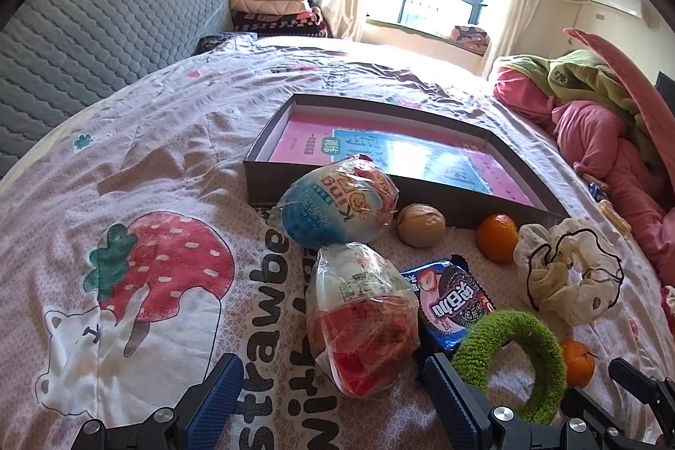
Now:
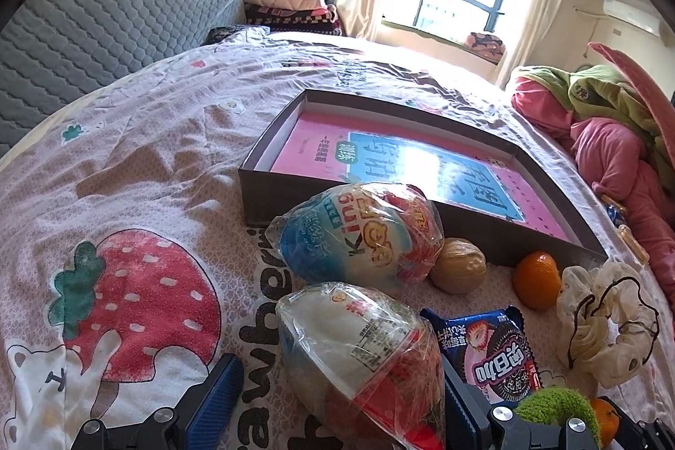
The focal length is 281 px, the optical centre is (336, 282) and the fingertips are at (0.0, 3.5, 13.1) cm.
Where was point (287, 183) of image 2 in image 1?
[282, 171]
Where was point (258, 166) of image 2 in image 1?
[259, 158]
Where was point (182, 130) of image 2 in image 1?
[189, 135]
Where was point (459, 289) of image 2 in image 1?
[423, 243]
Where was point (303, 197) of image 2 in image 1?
[293, 179]
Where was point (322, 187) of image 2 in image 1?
[306, 171]
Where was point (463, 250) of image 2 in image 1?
[422, 211]
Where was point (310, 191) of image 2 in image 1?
[298, 175]
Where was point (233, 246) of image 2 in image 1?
[241, 218]
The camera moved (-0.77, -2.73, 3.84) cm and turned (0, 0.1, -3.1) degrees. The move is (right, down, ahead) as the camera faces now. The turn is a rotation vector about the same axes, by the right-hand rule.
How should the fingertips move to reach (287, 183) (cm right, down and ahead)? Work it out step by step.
Match in image 1: (282, 171)
Lens distortion: too large to triangulate
Depth by eye ≈ 14.4 cm
Right of the camera ≈ -2.7 cm
Down from the camera ≈ -5.4 cm
From the fingertips = (right, down, depth) − fingertips = (-2.7, -5.4, 14.4) − (0.0, 3.5, 13.1) = (-2.7, -8.9, 1.3) cm
Between the fingers? no
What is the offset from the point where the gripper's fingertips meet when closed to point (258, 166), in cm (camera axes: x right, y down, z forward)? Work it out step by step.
Match in image 1: (259, 158)
Lens distortion: too large to triangulate
Depth by eye ≈ 17.0 cm
Right of the camera ≈ -5.2 cm
Down from the camera ≈ -7.7 cm
From the fingertips = (right, down, depth) − fingertips = (-5.2, -7.7, 17.0) − (0.0, 3.5, 13.1) = (-5.2, -11.2, 3.9) cm
Between the fingers? no
